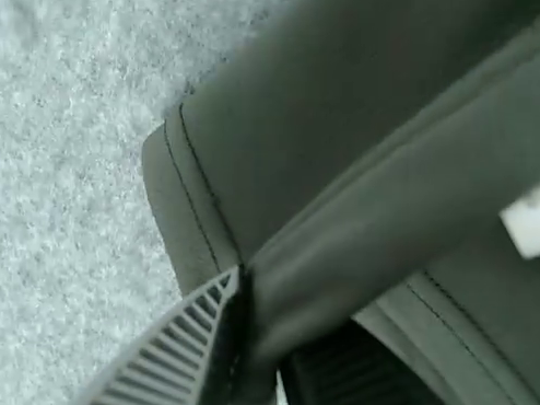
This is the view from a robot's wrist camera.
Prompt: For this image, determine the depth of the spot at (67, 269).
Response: 19.7 cm

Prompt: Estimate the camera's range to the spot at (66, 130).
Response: 18.6 cm

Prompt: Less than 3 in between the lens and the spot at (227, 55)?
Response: no

